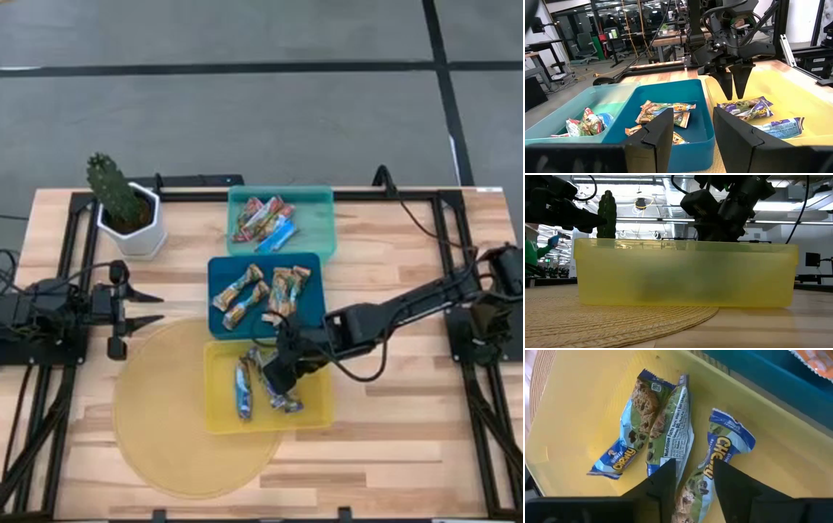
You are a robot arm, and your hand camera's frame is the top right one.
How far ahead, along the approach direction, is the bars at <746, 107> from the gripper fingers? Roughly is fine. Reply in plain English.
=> Ignoring sideways offset, the bars at <746, 107> is ahead of the fingertips along the gripper's pointing direction by 22 centimeters.
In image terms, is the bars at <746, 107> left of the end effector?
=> no
